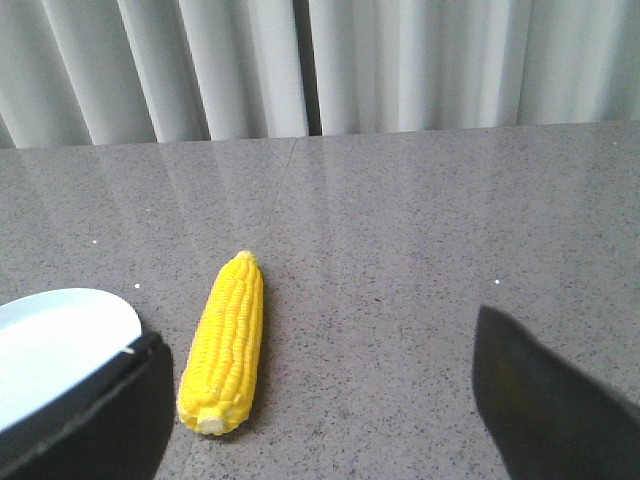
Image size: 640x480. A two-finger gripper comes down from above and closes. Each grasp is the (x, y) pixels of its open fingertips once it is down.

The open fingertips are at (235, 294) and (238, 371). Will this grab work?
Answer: No

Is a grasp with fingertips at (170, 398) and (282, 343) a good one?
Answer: Yes

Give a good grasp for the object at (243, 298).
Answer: [[184, 335], [287, 333]]

